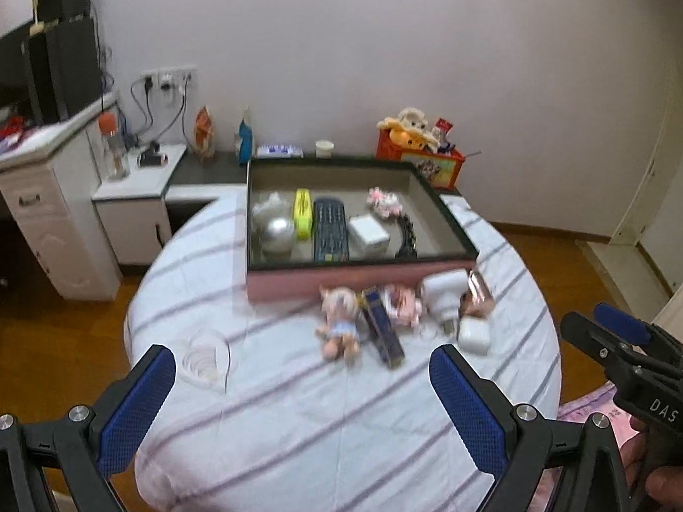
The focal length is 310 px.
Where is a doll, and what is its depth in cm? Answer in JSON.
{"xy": [341, 309], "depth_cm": 30.5}
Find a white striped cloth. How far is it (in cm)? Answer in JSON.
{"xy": [336, 461], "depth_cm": 22.1}
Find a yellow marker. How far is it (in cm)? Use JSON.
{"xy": [302, 205], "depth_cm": 44.7}
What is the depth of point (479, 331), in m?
0.306
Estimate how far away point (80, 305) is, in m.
1.113
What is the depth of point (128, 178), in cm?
101.9
